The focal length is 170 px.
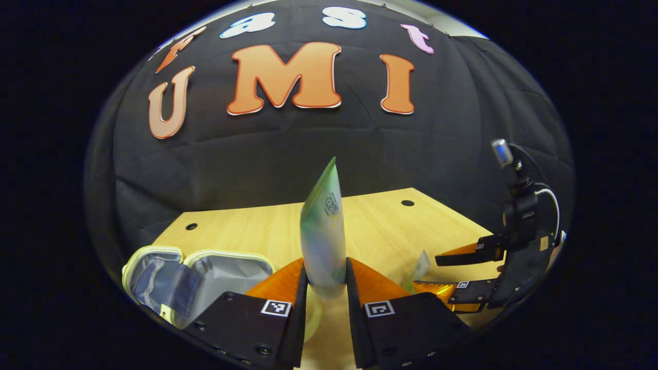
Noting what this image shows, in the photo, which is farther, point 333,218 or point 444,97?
point 444,97

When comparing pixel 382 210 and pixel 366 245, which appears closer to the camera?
pixel 366 245

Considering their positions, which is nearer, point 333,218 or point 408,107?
point 333,218

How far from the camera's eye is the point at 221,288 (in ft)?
0.727

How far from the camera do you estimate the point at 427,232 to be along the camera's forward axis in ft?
1.300

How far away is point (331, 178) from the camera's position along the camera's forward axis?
97 mm

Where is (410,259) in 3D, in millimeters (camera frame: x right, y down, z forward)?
(192, 194, 313)

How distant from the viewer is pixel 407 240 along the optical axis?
37.9 centimetres

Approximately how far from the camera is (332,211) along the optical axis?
9.6cm

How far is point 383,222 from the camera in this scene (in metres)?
0.471

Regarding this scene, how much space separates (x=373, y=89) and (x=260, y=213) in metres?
0.662

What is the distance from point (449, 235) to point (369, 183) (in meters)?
0.384

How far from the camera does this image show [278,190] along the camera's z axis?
0.595m

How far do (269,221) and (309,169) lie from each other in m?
0.250

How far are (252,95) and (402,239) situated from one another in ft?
2.186

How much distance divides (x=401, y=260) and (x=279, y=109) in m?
0.594

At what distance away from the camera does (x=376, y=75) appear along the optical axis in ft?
1.436

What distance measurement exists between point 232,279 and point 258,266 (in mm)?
81

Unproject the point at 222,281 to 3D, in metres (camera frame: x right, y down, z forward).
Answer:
(-0.233, 0.238, 0.241)

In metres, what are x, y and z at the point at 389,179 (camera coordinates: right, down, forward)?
(0.259, -0.036, 0.654)

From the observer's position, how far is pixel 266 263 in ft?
0.872

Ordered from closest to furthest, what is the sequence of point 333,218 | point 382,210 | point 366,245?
point 333,218
point 366,245
point 382,210

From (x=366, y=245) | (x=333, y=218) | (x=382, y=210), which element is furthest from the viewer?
(x=382, y=210)
